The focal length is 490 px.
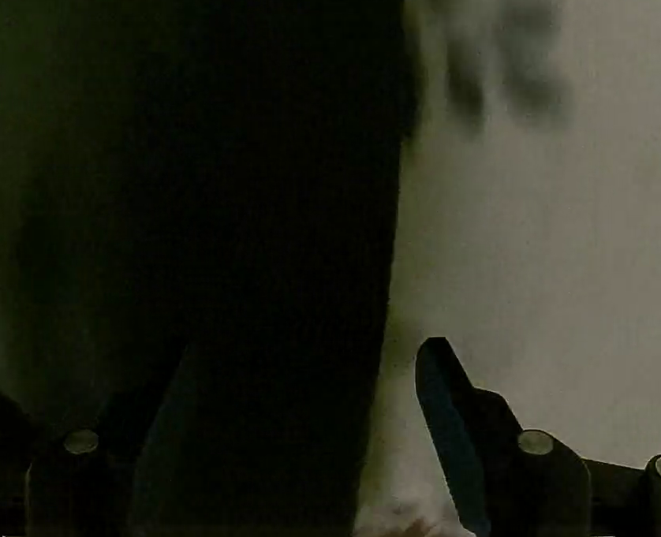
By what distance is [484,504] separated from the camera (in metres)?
0.071

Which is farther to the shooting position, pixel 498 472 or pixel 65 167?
pixel 65 167

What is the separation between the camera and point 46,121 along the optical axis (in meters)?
0.113

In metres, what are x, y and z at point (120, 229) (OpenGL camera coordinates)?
(-0.057, 0.010, -0.123)

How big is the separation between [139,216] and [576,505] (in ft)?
0.386

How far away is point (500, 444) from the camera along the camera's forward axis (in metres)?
0.080

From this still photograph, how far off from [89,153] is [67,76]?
0.022 meters

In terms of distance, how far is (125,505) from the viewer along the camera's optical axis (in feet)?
0.221

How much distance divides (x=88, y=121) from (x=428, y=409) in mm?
111

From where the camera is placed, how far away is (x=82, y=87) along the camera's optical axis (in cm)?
10.9

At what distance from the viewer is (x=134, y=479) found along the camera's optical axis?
0.072 m

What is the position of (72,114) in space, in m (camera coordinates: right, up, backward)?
(-0.069, 0.040, -0.112)

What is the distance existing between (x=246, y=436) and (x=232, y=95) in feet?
0.328

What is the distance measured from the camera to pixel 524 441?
7.9 centimetres

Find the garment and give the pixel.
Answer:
(121, 42)

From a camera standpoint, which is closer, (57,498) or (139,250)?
(57,498)

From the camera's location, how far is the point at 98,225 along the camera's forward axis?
0.406ft
